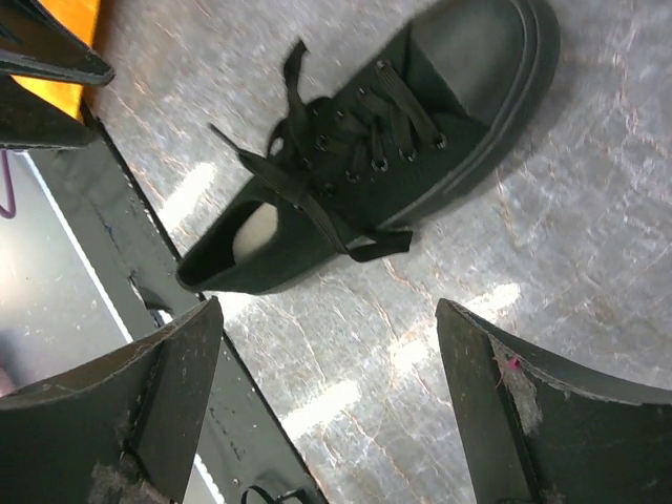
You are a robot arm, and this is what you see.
Estimate depth: the spot at pixel <566, 488>.
A) 15.2 cm
B) 4.8 cm
C) 10.4 cm
D) 7.0 cm
D) 7.0 cm
Estimate depth: the spot at pixel <162, 212>.
A) 198.5 cm
B) 65.7 cm
C) 37.8 cm
D) 114.2 cm
C) 37.8 cm
Answer this for the image: the spot at pixel <59, 235> closer to the camera than the spot at pixel <88, 454>?
A) Yes
B) No
B) No
Estimate the distance between the camera and the spot at pixel <389, 140>.
A) 6.9 cm
B) 21.4 cm
C) 14.7 cm
D) 10.1 cm
B) 21.4 cm
At what distance from the camera does the spot at pixel <615, 287> appear?
A) 21.1 cm
B) 94.2 cm
C) 44.6 cm
D) 198.8 cm
A) 21.1 cm
From where this photo was taken, how far away is the spot at pixel <59, 317>?
A) 30.0 cm
B) 82.4 cm
C) 49.7 cm
D) 18.1 cm
C) 49.7 cm
How distant is the spot at pixel <566, 488> from the spot at pixel <389, 140>?
A) 17.5 cm
B) 33.7 cm
C) 64.8 cm
D) 124.7 cm
A) 17.5 cm
